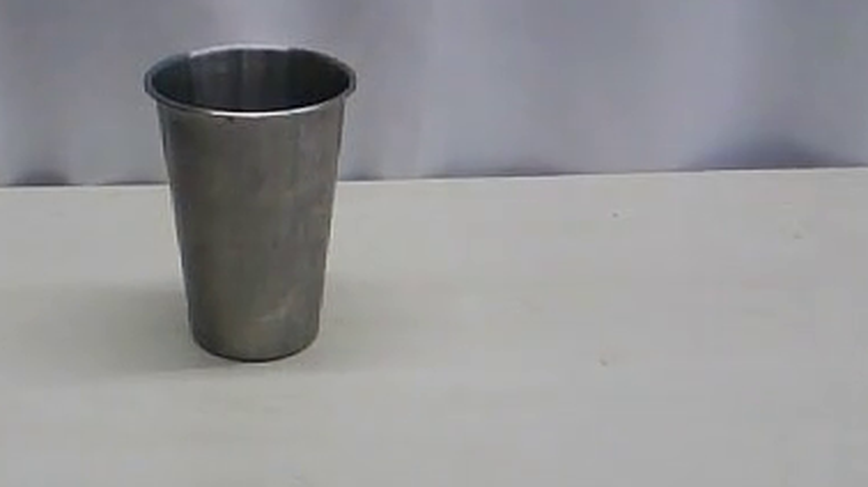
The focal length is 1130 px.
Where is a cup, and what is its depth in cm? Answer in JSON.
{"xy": [251, 205], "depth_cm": 47.1}
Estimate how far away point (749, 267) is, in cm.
59.6
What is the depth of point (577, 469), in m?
0.450
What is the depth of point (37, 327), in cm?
54.6
